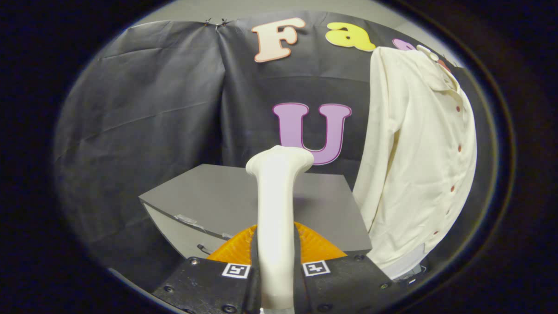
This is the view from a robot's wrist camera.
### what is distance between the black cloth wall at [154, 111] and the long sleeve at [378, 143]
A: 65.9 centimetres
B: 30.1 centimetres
A

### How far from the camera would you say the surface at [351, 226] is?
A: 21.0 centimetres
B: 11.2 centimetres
A

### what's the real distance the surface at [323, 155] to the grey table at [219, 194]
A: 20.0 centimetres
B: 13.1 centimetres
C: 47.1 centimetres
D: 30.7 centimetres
C

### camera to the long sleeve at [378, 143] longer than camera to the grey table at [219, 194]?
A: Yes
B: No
B

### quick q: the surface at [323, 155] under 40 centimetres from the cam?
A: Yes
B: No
B

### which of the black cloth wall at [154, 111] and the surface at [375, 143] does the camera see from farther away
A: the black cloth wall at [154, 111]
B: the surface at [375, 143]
A

